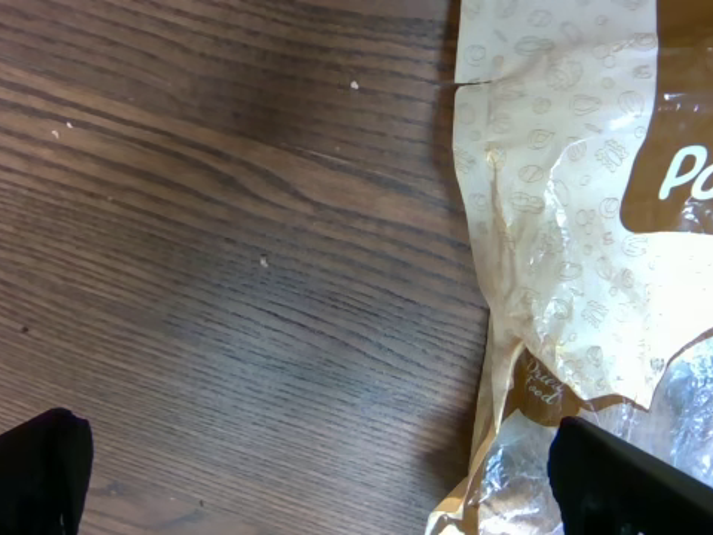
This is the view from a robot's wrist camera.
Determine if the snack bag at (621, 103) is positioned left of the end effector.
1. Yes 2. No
2
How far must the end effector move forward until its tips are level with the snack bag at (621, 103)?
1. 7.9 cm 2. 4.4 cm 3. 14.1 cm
2
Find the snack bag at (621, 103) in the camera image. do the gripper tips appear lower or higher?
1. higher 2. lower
2
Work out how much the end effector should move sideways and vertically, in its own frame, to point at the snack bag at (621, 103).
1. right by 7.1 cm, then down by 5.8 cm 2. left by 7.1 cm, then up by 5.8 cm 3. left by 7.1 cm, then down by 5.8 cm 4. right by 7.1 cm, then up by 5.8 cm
4
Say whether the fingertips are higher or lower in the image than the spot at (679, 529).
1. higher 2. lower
1
